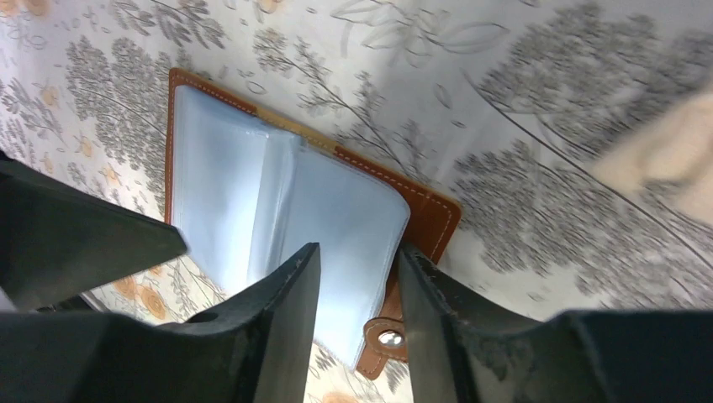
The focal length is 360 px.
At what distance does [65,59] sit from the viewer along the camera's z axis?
232 mm

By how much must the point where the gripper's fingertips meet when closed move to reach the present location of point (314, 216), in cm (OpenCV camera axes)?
(-1.9, -1.4, 1.2)

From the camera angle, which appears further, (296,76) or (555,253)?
(296,76)

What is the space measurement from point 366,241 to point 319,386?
4.46 inches

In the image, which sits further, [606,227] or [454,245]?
[454,245]

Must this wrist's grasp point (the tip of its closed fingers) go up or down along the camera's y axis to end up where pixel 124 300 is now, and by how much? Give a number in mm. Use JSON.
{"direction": "down", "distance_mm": 61}

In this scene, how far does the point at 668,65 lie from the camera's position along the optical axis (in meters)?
0.10

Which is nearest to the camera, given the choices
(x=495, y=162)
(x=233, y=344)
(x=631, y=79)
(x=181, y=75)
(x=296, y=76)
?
(x=233, y=344)

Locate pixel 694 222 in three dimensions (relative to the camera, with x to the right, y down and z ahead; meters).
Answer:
(0.098, 0.005, 0.106)

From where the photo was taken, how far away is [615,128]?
108 mm

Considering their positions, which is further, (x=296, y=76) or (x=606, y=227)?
(x=296, y=76)

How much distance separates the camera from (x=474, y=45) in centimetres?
11.9

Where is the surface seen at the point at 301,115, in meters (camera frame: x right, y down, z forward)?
(-0.026, -0.040, 0.159)

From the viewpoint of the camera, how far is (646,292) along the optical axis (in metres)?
0.12

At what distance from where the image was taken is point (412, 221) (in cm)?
14.7

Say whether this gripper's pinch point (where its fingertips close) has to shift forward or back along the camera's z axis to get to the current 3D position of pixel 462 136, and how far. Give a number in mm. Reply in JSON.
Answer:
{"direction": "back", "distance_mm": 20}

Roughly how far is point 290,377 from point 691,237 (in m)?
0.12

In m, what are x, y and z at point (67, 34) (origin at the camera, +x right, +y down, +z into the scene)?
(-0.181, -0.106, 0.222)

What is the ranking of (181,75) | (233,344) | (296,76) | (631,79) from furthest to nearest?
1. (181,75)
2. (296,76)
3. (631,79)
4. (233,344)

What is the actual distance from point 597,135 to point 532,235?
3.9 cm

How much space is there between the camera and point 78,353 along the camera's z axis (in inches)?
1.22

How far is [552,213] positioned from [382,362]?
0.355 feet

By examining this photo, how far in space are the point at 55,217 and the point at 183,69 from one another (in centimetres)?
9.1

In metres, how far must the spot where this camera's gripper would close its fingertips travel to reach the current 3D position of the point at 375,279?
0.02

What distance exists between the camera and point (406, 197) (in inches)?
5.73

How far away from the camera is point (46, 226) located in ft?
0.46

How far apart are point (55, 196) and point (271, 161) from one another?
83 mm
